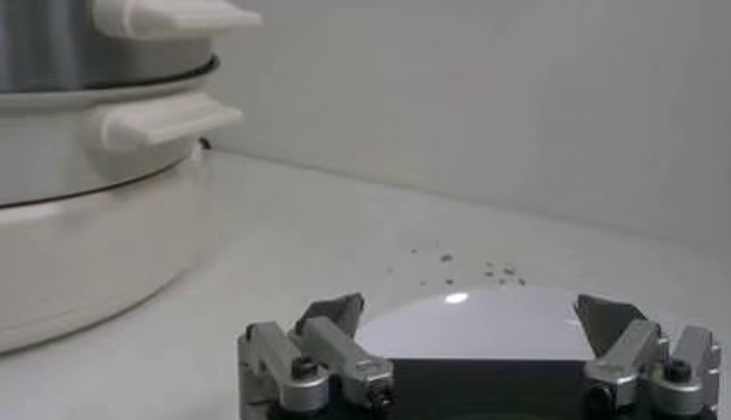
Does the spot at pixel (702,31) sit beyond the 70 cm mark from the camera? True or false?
false

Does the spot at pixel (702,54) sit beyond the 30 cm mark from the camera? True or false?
true

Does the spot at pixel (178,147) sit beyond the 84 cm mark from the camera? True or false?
false

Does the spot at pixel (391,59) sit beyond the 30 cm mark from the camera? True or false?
true

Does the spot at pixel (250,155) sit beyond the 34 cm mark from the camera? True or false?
true

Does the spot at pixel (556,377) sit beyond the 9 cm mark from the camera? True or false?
true

